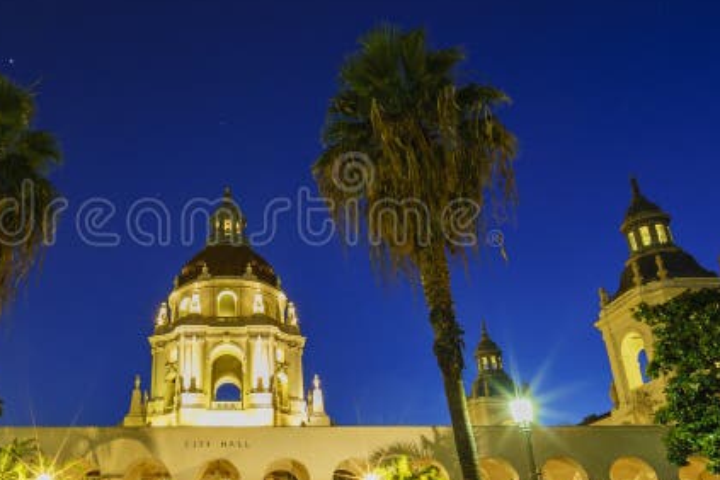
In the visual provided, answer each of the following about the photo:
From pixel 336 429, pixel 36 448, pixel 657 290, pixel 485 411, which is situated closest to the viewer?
pixel 36 448

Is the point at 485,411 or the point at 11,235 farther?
the point at 485,411

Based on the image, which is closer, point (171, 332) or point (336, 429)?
point (336, 429)

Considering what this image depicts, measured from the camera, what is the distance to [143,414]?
189 ft

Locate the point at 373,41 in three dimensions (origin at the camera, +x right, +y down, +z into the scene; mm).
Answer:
(291, -4909, 18730)

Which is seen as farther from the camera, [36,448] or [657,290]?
[657,290]

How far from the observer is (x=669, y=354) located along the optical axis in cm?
2184

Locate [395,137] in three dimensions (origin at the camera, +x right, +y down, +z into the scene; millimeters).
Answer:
(776, -2420, 17901)

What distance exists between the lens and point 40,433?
39198 mm

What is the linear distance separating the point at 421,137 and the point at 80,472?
27.4 meters

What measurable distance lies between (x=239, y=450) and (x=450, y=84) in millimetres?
29391

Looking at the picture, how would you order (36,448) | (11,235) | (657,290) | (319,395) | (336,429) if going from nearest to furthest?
(11,235) < (36,448) < (336,429) < (657,290) < (319,395)

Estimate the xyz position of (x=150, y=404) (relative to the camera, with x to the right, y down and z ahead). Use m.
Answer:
(-16.20, 12.65, 57.43)

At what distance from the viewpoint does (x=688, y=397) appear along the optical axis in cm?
2149

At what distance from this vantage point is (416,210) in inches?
704

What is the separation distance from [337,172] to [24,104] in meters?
7.90

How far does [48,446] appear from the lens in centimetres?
3892

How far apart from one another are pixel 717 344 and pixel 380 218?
365 inches

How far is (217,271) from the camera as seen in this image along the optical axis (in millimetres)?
61629

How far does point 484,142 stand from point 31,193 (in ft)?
35.8

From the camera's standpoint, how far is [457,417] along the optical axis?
56.2 feet

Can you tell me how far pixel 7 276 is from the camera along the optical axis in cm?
1718

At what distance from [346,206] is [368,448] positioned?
2717 cm
